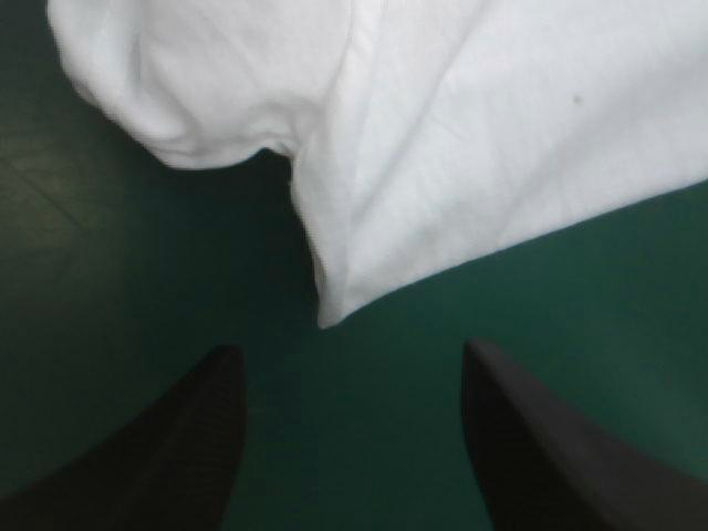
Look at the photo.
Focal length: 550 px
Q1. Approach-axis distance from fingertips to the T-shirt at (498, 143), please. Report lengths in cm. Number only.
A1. 5.4

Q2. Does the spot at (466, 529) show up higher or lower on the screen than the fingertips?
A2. lower

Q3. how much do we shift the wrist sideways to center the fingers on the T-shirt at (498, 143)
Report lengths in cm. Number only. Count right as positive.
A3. 4.1

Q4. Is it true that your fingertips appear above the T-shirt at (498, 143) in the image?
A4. no

